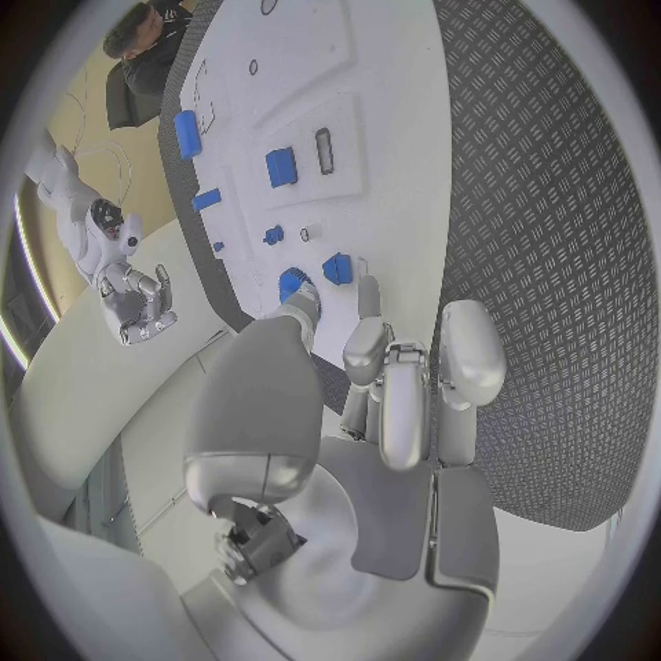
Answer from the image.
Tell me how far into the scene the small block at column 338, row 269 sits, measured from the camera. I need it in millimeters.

151 mm

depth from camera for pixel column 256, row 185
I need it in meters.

0.161 m

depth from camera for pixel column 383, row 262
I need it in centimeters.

12.9 cm

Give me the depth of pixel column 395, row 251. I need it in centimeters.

11.9 cm

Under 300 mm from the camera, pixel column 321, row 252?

yes

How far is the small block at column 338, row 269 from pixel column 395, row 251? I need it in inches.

2.0 in

